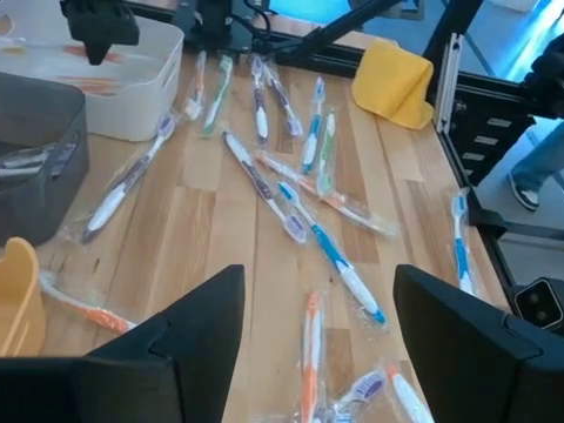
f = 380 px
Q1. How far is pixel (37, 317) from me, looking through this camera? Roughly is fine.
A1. 25 centimeters.

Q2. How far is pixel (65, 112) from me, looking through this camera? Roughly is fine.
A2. 36 centimeters.

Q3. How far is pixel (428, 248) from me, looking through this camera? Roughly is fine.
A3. 42 centimeters.

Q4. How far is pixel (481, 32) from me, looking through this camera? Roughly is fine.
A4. 317 centimeters.

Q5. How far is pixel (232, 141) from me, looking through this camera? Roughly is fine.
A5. 46 centimeters.

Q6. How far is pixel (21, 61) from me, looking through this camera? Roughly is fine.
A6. 47 centimeters.

